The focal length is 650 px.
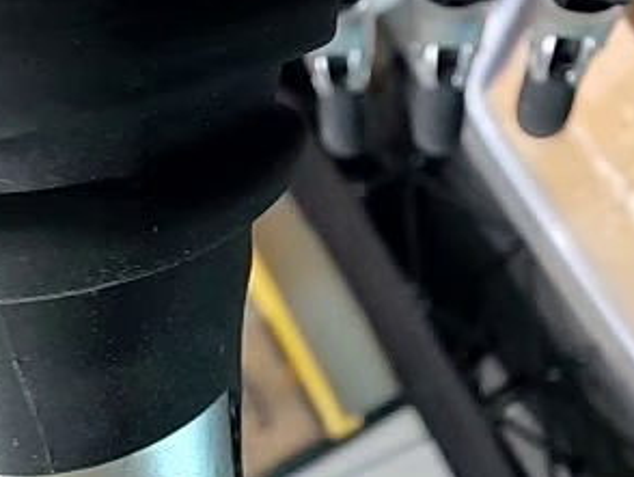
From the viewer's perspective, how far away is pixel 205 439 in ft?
0.299

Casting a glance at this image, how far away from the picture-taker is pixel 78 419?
0.080 metres

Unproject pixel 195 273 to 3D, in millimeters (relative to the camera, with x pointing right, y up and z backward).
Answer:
(-14, -4, -77)

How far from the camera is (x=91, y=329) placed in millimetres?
74

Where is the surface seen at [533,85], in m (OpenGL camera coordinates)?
(0.060, 0.042, -0.176)

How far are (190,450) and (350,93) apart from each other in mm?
120

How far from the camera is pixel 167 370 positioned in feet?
0.267

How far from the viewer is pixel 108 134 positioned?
6.1 cm

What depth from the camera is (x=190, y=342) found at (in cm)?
8.2

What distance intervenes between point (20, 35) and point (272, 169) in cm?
3.0

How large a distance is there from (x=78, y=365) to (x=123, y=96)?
0.114 ft

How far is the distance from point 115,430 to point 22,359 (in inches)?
0.60

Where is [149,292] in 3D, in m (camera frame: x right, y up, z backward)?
(-0.019, -0.006, -0.075)

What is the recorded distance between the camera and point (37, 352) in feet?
0.243

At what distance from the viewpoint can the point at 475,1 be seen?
0.154 metres

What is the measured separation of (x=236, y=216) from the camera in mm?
71

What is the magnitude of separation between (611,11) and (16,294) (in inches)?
5.22
